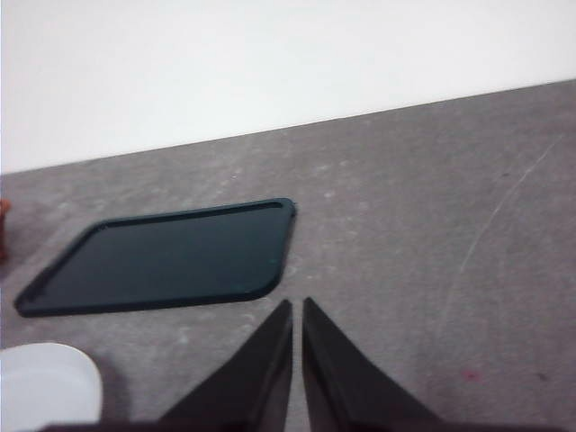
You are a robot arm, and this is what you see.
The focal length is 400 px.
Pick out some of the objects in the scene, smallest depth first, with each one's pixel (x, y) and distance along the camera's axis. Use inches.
white plate: [42, 384], 11.7 in
black tray: [229, 253], 15.7 in
orange-brown object: [4, 205], 19.1 in

